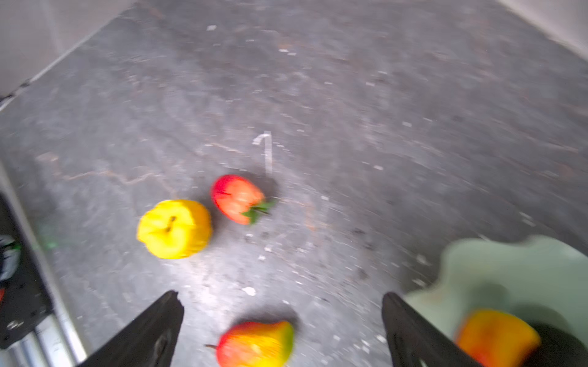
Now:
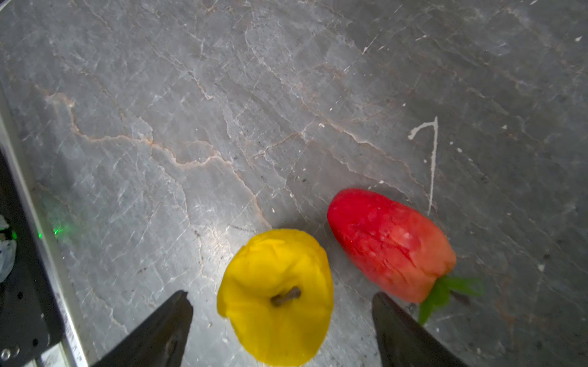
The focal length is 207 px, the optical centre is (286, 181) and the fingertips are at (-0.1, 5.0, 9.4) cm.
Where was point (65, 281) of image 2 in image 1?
[53, 272]
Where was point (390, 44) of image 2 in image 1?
[241, 97]
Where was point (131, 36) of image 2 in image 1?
[93, 112]
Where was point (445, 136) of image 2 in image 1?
[272, 140]
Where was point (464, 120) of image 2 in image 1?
[281, 130]
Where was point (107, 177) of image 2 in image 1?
[80, 199]
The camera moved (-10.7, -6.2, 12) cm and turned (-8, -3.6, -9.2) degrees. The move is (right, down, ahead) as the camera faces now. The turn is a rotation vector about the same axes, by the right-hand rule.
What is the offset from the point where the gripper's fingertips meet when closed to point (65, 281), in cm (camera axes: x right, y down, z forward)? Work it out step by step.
Same point in image 1: (53, 272)
Lens distortion: small
With the camera's turn undone = (53, 272) rotated by (8, 3.6, 9.2) degrees = (80, 202)
Parallax in y = 202 - 281 = -79 px
Pixels from centre = 202 - 181 = 21 px
Depth = (focal length * move down - pixels from centre * move ahead) / parallax = (207 * (-6.2) - 21 * 12) / (-79) = (-1283.4 - 252) / (-79) = -1535.4 / (-79) = 19.4 cm
Right of the camera: about -20.8 cm
Down from the camera: about 8.8 cm
Offset = (right, down, depth) - fingertips = (-20.8, 8.8, 19.4) - (-0.1, 5.0, 9.4) = (-20.7, 3.8, 10.0) cm
Between the fingers? no
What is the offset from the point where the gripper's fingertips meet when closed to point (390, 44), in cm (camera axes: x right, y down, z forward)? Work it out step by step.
Same point in image 1: (241, 97)
Lens distortion: small
With the camera's turn undone = (241, 97) rotated by (8, 3.6, 9.2) degrees = (269, 57)
Parallax in x = 269 - 390 = -121 px
Pixels from centre = 269 - 286 = -17 px
Depth = (focal length * move right - pixels from centre * move ahead) / parallax = (207 * (-10.7) - (-17) * 12) / (-121) = (-2214.9 - (-204)) / (-121) = -2010.9 / (-121) = 16.6 cm
Right of the camera: about 8.4 cm
Down from the camera: about -10.4 cm
Offset = (right, down, depth) - fingertips = (8.4, -10.4, 16.6) - (-0.1, 5.0, 9.4) = (8.5, -15.4, 7.2) cm
Between the fingers? no
